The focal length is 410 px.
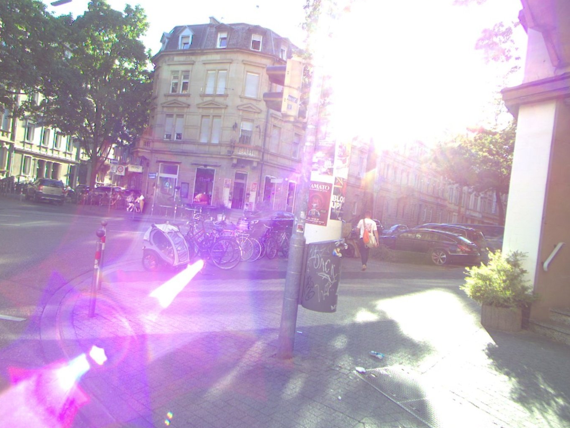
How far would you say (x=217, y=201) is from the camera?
30.9 meters

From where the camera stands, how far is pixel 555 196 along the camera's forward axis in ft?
19.9

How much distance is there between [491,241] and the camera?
23.4m

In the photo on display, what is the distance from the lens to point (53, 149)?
45.7 metres

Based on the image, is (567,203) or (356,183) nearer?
(567,203)

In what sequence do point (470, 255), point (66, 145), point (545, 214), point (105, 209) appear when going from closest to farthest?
1. point (545, 214)
2. point (470, 255)
3. point (105, 209)
4. point (66, 145)

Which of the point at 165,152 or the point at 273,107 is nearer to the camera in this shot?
the point at 273,107

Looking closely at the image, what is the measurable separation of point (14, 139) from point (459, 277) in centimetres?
4237

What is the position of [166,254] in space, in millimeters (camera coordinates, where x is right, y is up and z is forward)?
(-2582, -844, 8866)

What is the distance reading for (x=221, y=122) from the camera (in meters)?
31.0

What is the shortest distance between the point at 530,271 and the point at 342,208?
6514mm

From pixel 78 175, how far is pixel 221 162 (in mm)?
29956

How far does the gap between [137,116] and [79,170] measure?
19.2 meters

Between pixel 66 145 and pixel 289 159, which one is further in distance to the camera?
pixel 66 145

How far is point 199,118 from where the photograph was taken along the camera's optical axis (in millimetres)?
31757

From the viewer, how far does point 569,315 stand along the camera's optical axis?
594 centimetres

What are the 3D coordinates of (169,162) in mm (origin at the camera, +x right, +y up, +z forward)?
(-9222, 3950, 32462)

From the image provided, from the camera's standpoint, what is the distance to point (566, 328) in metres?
5.84

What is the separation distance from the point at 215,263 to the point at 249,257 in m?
1.92

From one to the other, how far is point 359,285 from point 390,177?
139 feet

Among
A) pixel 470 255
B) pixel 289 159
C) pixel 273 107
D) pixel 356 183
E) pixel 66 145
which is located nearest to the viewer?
pixel 273 107

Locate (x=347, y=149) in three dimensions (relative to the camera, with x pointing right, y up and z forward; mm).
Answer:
(1808, 1826, 12332)

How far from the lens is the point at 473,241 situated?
19.1 m
